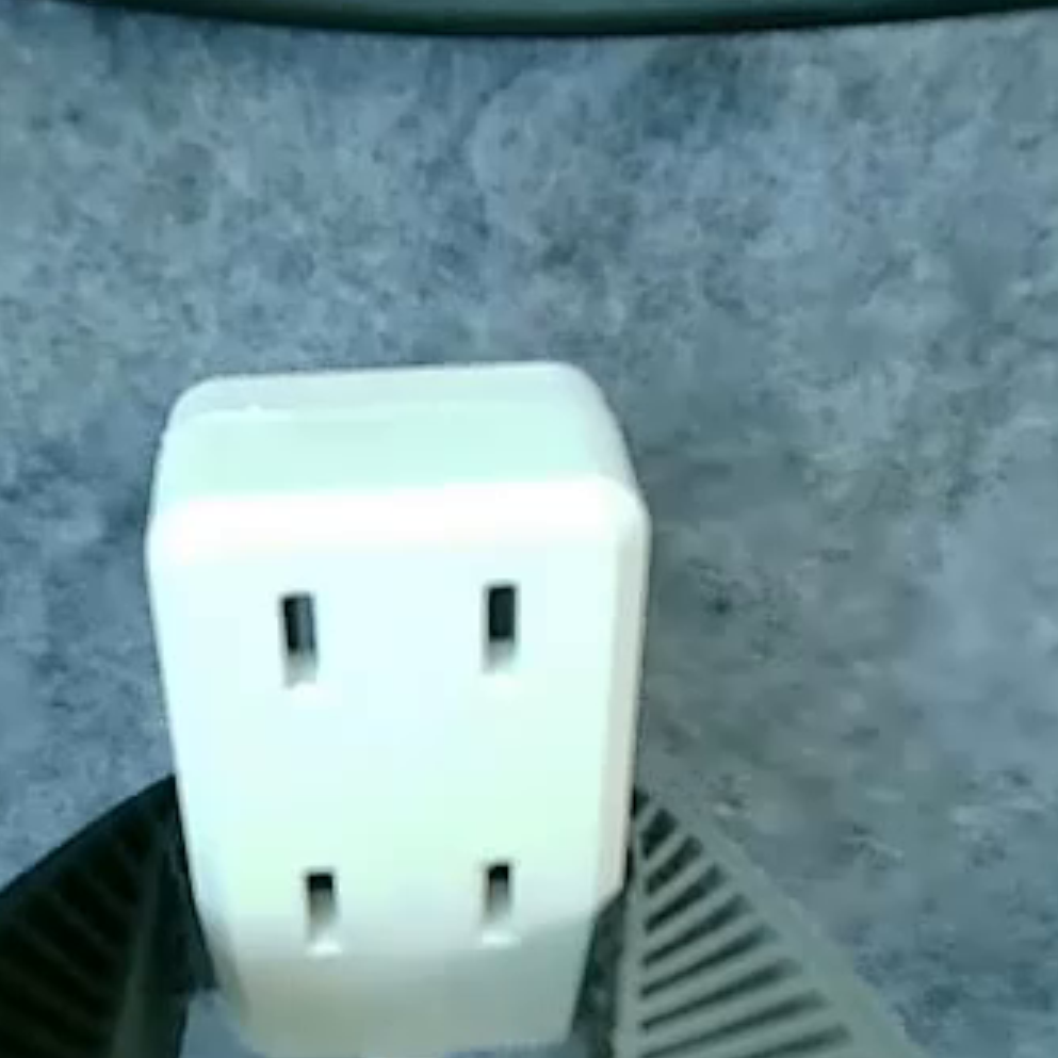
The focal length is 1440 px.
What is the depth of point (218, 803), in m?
0.10
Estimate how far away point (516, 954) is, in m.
0.11
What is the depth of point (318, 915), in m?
0.11
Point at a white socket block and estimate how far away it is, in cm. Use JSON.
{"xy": [394, 554], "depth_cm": 9.4}
